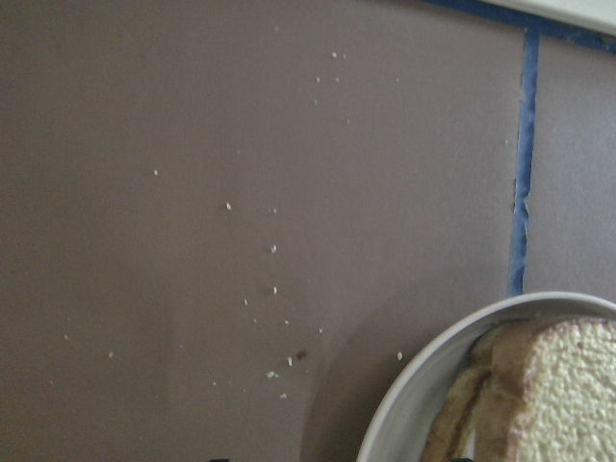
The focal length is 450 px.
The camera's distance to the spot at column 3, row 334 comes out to 18 cm.
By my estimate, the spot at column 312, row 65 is 22 cm from the camera.
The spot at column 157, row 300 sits 19 cm from the camera.
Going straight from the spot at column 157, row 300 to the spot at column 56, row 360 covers 5 cm.
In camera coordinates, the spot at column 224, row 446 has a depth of 19 cm.
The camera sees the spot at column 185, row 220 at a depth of 20 cm.
